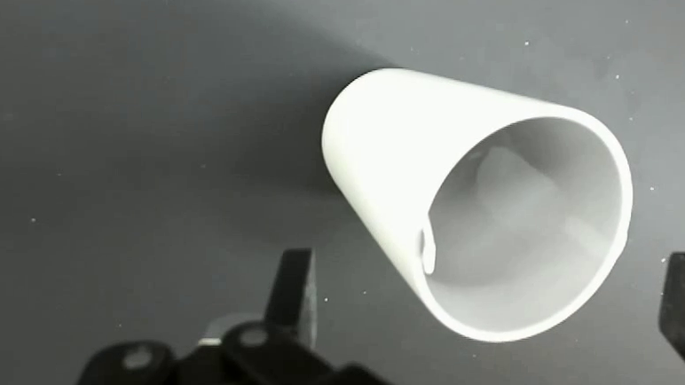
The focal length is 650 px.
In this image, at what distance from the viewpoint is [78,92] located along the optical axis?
28.1cm

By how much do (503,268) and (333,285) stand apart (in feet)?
0.374

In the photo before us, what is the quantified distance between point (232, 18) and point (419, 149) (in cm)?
12.3

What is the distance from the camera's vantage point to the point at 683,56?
381 mm

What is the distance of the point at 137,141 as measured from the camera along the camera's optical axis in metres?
0.296

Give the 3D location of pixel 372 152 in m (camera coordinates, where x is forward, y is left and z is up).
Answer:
(0.250, -0.012, 0.016)

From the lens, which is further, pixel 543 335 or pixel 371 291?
pixel 543 335

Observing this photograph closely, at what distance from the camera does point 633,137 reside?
38.9 centimetres

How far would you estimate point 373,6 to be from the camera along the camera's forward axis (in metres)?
0.310

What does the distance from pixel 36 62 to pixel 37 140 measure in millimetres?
33

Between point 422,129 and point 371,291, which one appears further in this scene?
point 371,291

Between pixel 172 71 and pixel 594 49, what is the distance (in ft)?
0.745

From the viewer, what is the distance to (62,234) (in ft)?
0.981

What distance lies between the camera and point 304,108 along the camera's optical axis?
31.5 cm

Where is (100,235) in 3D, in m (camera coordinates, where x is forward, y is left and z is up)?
(0.304, 0.111, -0.020)

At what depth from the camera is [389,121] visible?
250 mm

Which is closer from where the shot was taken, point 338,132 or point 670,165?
point 338,132

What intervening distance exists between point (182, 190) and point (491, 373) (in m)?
0.234

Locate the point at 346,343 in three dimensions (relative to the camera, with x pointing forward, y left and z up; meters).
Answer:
(0.369, -0.003, -0.086)

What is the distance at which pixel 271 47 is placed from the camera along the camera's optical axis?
0.301 metres

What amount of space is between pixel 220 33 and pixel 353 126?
7.3 cm

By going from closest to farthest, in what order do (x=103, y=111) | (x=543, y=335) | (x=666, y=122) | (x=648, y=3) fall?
(x=103, y=111)
(x=648, y=3)
(x=666, y=122)
(x=543, y=335)

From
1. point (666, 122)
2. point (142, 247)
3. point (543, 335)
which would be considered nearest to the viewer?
point (142, 247)
